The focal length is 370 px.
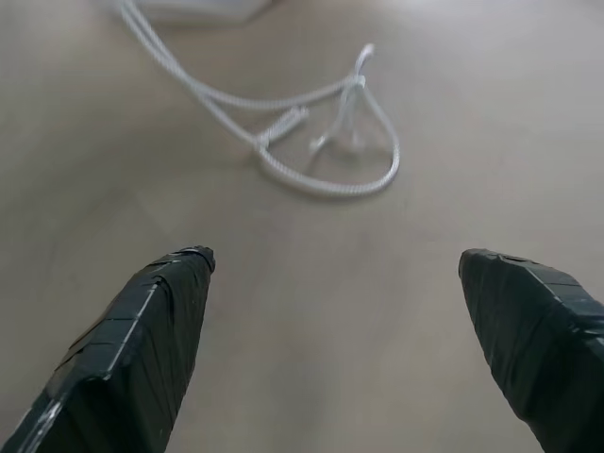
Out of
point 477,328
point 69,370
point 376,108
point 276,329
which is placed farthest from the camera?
point 376,108

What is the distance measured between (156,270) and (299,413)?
0.067 metres

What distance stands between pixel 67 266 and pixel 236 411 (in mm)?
87

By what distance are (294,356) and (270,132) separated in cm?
10.2

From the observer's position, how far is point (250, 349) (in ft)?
0.389

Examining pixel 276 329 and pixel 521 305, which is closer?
pixel 521 305

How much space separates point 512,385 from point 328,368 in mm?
59

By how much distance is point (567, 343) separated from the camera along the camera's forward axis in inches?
2.40

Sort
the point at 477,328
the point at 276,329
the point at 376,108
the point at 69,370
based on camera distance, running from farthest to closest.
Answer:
the point at 376,108, the point at 276,329, the point at 477,328, the point at 69,370

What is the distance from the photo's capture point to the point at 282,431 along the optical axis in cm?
11.0

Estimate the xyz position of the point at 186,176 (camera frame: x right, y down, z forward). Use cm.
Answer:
(-4.8, -2.2, 16.1)

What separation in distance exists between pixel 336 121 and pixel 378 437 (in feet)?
0.434

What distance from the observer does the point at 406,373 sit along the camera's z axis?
4.71 inches

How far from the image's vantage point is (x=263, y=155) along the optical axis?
6.63 inches

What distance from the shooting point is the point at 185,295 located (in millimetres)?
82

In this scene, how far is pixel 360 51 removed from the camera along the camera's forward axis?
199mm

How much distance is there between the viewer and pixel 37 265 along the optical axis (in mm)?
141

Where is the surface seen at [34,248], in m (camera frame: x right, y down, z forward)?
(-0.103, 0.009, 0.144)

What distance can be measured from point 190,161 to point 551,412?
0.149 meters

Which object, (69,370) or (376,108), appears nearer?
(69,370)

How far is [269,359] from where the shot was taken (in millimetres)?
119

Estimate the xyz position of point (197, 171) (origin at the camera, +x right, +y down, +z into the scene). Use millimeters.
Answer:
(-43, -24, 163)

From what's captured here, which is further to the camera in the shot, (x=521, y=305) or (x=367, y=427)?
(x=367, y=427)
